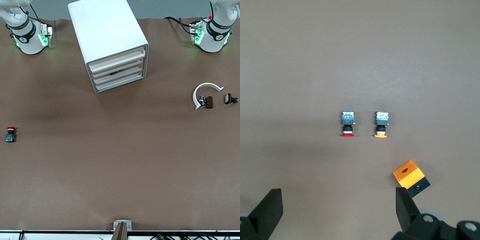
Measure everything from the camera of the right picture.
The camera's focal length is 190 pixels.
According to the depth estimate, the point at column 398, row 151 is 0.621 m from the camera.
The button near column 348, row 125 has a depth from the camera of 0.586 m.
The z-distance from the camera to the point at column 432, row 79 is 0.600 m.
